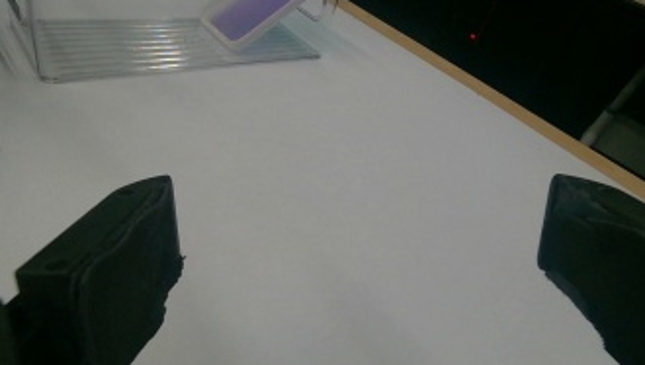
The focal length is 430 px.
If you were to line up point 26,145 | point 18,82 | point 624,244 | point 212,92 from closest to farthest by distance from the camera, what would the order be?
1. point 624,244
2. point 26,145
3. point 18,82
4. point 212,92

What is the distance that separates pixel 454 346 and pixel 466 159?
0.599 ft

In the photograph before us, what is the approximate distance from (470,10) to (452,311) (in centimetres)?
186.4

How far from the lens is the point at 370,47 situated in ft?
1.611

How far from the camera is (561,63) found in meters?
1.502

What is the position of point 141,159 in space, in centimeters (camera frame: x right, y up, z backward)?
(-10.7, 1.4, -25.0)

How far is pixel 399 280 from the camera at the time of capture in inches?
9.27

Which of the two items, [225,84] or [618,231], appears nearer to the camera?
[618,231]

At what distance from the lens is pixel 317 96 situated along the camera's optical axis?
1.202 feet

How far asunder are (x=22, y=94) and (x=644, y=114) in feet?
5.827

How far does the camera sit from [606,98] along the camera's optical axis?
1.421 metres

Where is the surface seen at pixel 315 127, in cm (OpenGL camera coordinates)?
(-0.5, 4.3, -32.8)

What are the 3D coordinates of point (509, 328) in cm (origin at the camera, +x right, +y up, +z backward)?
(10.0, -7.8, -23.0)

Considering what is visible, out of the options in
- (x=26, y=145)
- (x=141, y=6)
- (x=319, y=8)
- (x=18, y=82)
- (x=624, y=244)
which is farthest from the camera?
(x=319, y=8)

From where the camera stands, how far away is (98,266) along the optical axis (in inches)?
2.45

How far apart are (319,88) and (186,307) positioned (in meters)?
0.241

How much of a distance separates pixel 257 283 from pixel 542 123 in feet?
1.417

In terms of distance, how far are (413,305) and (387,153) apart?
0.136 m

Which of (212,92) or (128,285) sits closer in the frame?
(128,285)

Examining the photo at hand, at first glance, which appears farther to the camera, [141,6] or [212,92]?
[141,6]

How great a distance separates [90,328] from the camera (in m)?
0.061

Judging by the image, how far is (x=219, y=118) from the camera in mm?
303

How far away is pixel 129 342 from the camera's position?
0.233 feet
